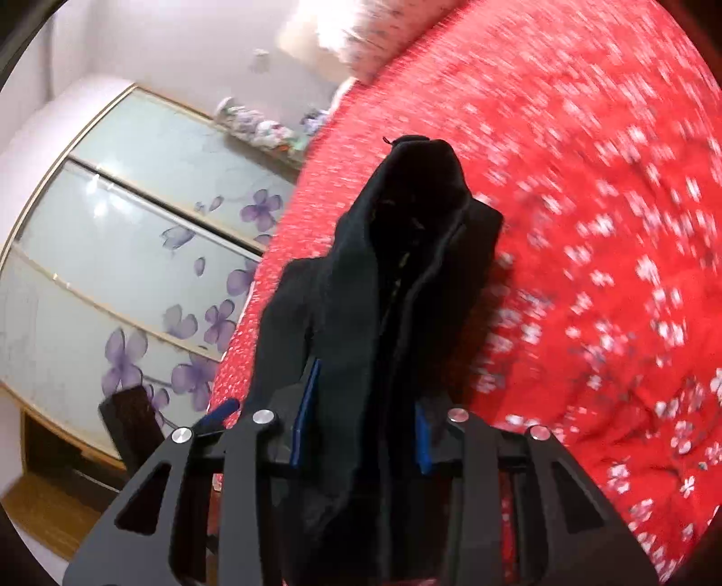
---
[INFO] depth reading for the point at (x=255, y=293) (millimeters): 731
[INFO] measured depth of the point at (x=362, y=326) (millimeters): 102
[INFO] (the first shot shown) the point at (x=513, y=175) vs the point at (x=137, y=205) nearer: point at (x=513, y=175)
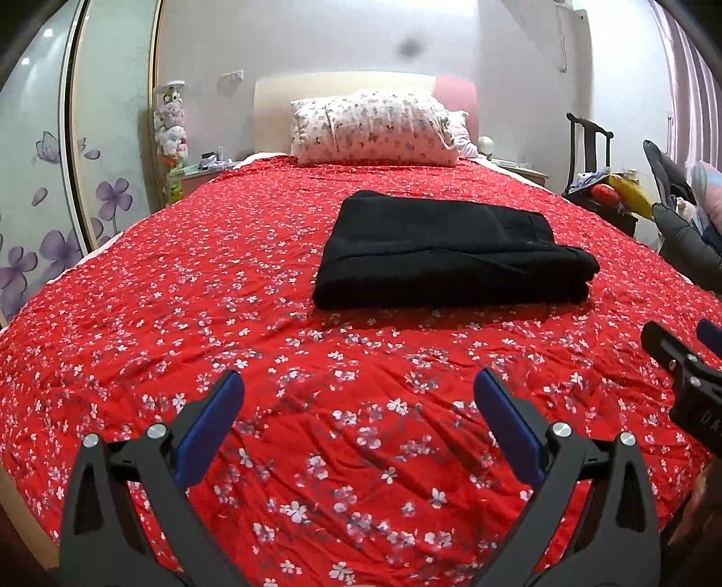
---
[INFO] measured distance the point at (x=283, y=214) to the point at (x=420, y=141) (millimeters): 808
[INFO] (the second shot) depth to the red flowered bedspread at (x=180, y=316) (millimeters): 224
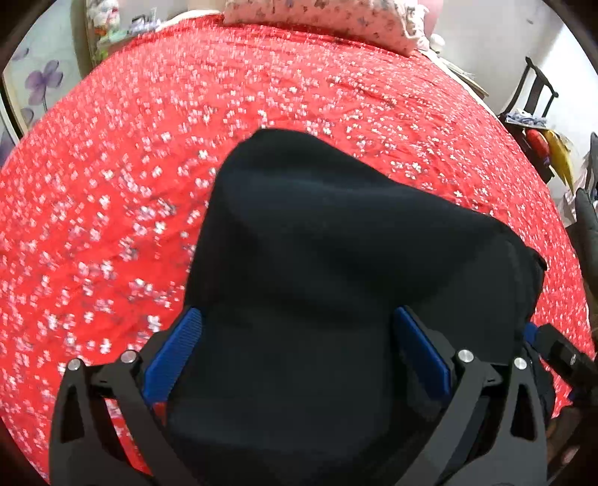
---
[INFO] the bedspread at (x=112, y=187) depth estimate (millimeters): 153
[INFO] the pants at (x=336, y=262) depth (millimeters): 107
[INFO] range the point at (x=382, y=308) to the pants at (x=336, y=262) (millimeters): 37
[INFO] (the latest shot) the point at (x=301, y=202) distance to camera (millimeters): 112
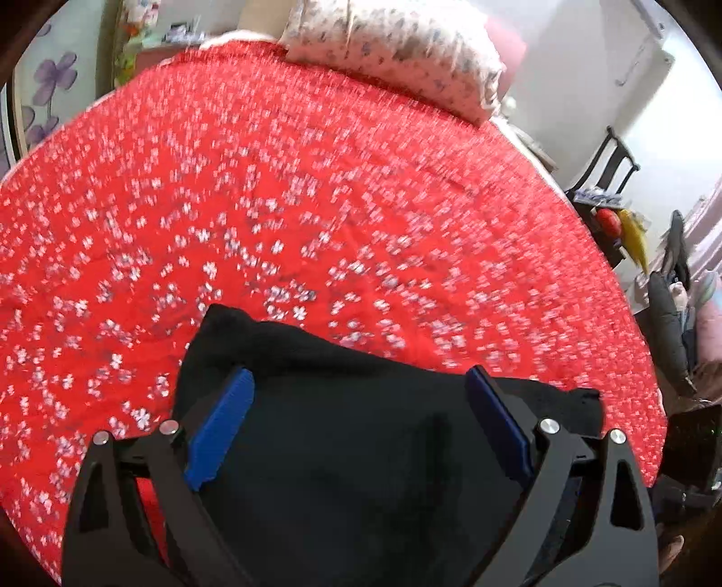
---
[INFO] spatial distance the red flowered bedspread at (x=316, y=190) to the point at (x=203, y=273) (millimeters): 150
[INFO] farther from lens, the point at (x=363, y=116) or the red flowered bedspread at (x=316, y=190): point at (x=363, y=116)
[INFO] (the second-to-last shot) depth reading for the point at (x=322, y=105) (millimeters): 257
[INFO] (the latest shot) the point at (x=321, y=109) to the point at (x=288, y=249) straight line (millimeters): 367
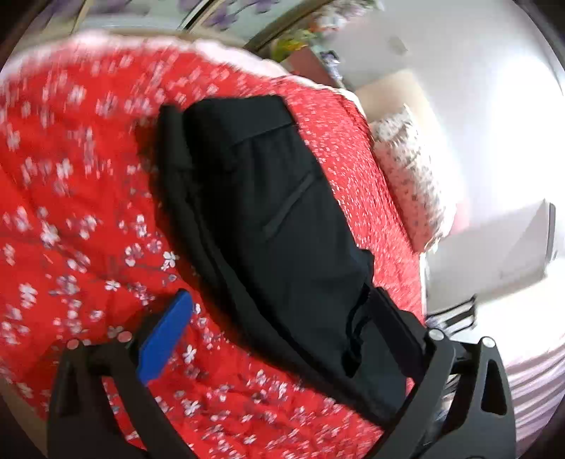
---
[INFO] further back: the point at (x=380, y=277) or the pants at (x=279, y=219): point at (x=380, y=277)
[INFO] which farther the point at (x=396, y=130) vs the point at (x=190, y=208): point at (x=396, y=130)
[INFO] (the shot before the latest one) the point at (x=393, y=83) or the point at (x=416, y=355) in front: point at (x=416, y=355)
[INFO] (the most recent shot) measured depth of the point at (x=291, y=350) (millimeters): 141
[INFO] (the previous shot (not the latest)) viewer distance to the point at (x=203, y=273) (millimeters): 177
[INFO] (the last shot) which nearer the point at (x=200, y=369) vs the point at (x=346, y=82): point at (x=200, y=369)
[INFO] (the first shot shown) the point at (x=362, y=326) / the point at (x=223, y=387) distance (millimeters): 620
